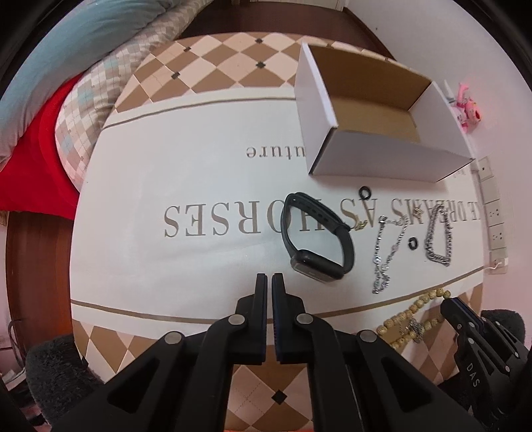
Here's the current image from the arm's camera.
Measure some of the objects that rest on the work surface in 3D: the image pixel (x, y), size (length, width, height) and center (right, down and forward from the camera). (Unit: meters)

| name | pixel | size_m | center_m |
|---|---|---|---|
| black smart watch | [310, 264] | [0.066, 0.066, 0.036] | [0.043, 0.016, 0.153] |

